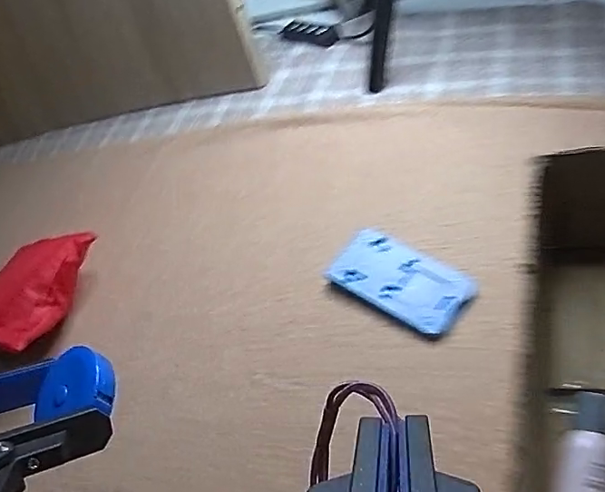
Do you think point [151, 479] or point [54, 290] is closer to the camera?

Point [151, 479].

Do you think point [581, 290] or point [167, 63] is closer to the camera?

Point [581, 290].

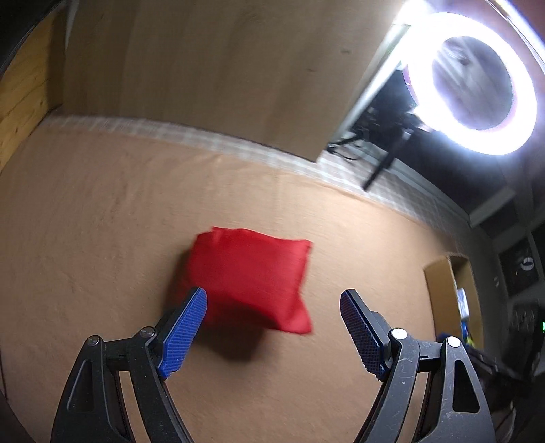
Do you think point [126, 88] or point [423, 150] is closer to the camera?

Point [126, 88].

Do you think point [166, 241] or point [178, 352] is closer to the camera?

Point [178, 352].

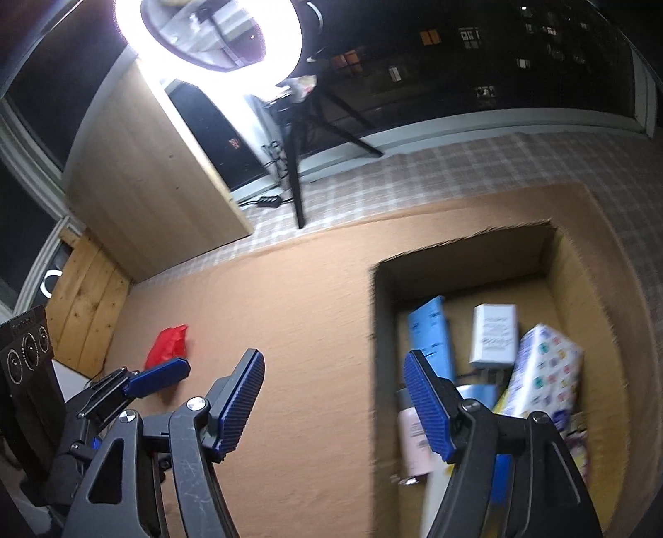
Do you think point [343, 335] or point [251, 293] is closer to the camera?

Point [343, 335].

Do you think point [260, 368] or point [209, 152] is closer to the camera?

Point [260, 368].

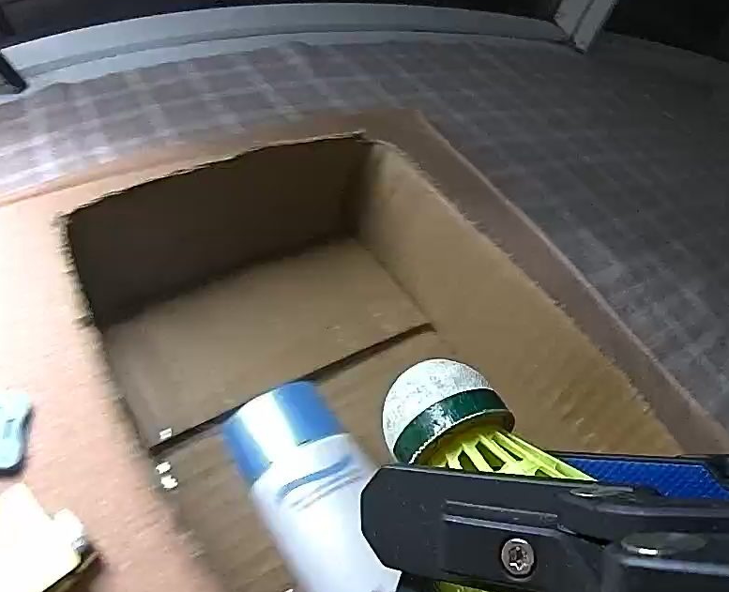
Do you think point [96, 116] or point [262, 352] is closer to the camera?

Point [262, 352].

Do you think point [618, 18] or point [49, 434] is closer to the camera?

Point [49, 434].

